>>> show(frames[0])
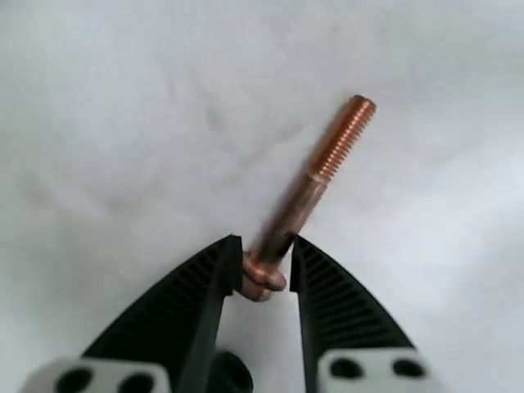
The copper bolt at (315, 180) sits thirteen centimetres from the camera.
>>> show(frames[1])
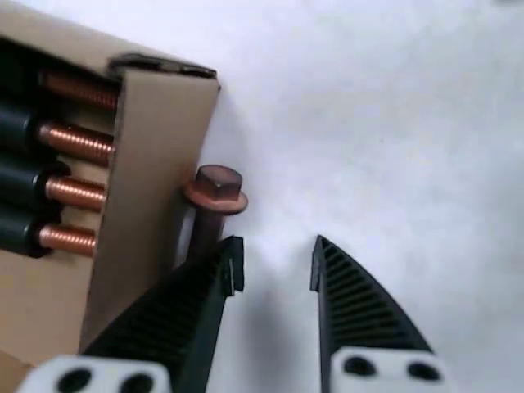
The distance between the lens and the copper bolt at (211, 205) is twelve centimetres.
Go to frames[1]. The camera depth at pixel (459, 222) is twelve centimetres.
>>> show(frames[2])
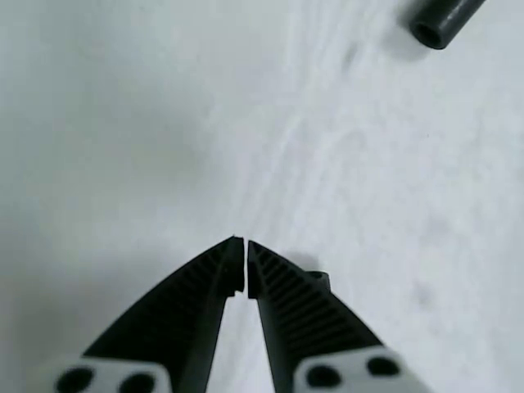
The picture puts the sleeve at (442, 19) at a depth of fifteen centimetres.
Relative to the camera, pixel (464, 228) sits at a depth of sixteen centimetres.
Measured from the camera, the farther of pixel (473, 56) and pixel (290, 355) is pixel (473, 56).
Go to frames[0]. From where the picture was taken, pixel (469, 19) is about twelve centimetres away.
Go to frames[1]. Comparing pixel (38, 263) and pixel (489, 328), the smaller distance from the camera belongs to pixel (489, 328).
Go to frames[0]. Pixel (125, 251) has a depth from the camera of fourteen centimetres.
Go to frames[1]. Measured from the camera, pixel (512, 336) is twelve centimetres away.
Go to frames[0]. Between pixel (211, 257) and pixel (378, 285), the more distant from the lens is pixel (378, 285).
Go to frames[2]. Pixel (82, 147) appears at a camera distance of seventeen centimetres.
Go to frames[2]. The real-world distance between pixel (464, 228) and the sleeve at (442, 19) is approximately nine centimetres.
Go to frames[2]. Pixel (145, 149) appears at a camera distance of seventeen centimetres.
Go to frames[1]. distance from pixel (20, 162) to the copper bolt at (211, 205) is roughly seven centimetres
